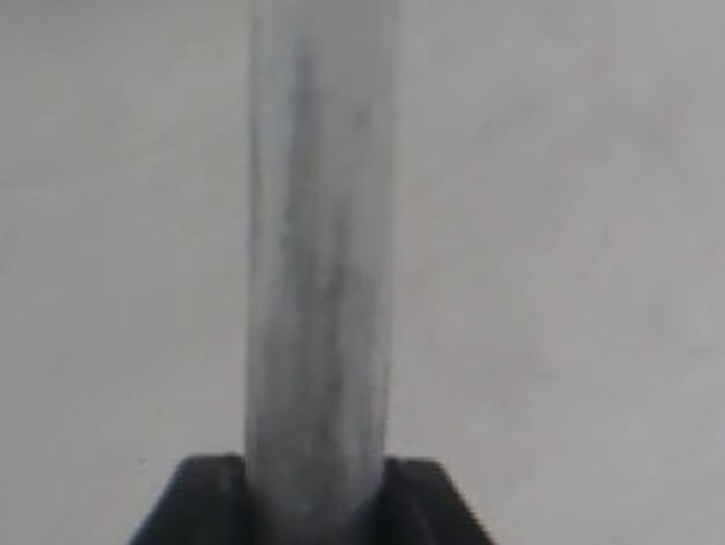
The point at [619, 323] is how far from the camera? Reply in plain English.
It's about 251 mm away.
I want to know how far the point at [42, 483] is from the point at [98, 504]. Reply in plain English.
Close to 14 mm.
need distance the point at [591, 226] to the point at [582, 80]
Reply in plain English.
I get 32 mm.
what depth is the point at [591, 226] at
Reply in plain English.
250 mm or so.
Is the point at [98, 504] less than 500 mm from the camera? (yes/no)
Yes
